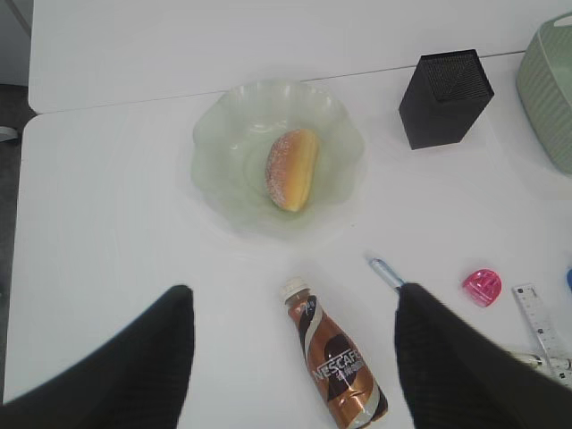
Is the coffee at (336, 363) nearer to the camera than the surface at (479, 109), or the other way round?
The coffee at (336, 363).
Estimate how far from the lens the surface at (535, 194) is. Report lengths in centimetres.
59.6 centimetres.
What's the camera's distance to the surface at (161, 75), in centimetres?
66.8 centimetres.
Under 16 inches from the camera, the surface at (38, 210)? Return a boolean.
False
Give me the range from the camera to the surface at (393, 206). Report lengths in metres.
0.586 metres.
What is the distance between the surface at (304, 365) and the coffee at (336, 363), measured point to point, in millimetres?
61 millimetres.
